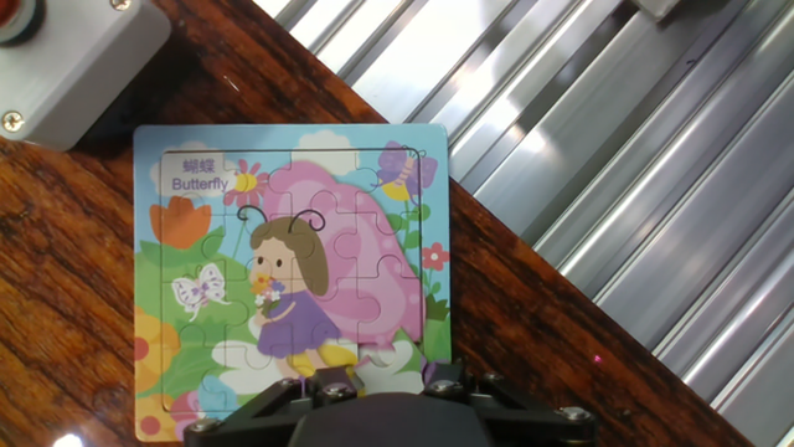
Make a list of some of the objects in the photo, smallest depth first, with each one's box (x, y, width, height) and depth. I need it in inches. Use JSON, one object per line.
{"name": "butterfly jigsaw puzzle", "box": [134, 124, 318, 318], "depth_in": 10.4}
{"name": "silver aluminum profile panel", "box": [316, 0, 95, 73], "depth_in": 10.8}
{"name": "silver aluminum profile panel", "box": [712, 309, 82, 137], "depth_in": 10.8}
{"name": "silver aluminum profile panel", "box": [474, 1, 270, 235], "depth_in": 10.9}
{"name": "silver aluminum profile panel", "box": [655, 191, 139, 209], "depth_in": 10.9}
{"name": "silver aluminum profile panel", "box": [352, 0, 163, 123], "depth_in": 10.9}
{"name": "silver aluminum profile panel", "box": [458, 2, 180, 189], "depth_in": 10.9}
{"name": "silver aluminum profile panel", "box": [537, 0, 257, 297], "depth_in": 10.9}
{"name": "silver aluminum profile panel", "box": [430, 0, 153, 140], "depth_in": 10.9}
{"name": "silver aluminum profile panel", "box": [597, 81, 197, 267], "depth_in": 10.9}
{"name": "silver aluminum profile panel", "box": [449, 0, 171, 180], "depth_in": 10.9}

